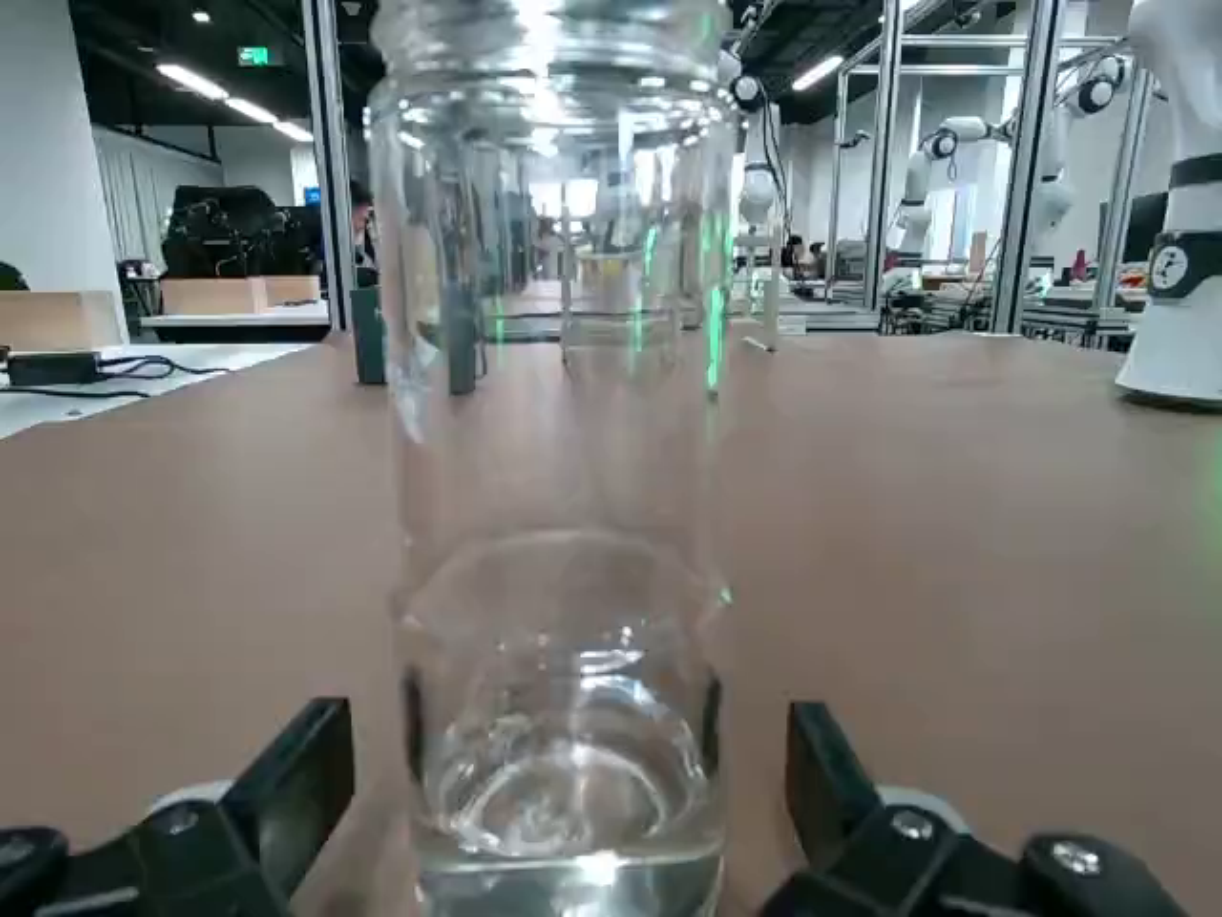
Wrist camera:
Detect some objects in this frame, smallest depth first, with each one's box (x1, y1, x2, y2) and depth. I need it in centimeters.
clear glass bottle: [372, 0, 739, 917], 10.2 cm
black power adapter: [8, 352, 105, 388], 87.8 cm
cardboard box: [0, 290, 122, 352], 121.9 cm
cardboard box: [160, 275, 321, 315], 210.3 cm

